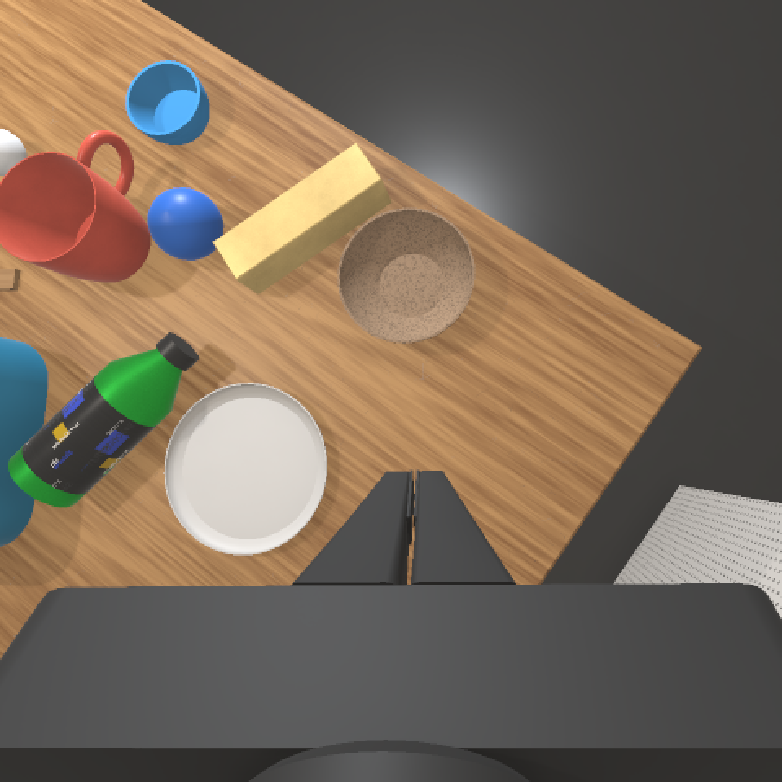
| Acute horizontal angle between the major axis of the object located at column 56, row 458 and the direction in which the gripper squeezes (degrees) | 43 deg |
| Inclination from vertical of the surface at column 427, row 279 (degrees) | 90 deg |
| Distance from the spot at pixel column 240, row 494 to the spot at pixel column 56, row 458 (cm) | 13.4 cm |
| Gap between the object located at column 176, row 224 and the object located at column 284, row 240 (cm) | 0.9 cm |
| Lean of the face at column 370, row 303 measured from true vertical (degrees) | 53 deg |
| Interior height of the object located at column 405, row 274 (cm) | 2.9 cm |
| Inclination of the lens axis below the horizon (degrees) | 77 deg |
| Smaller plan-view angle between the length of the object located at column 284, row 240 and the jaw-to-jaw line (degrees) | 33 deg |
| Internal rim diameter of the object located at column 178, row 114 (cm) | 6.1 cm |
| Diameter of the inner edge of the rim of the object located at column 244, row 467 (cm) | 13.3 cm |
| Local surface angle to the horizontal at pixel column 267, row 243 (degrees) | 1 deg |
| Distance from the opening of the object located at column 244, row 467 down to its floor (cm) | 0.9 cm |
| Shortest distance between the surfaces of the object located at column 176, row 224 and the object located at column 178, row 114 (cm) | 5.4 cm |
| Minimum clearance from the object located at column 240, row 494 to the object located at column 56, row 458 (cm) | 1.0 cm |
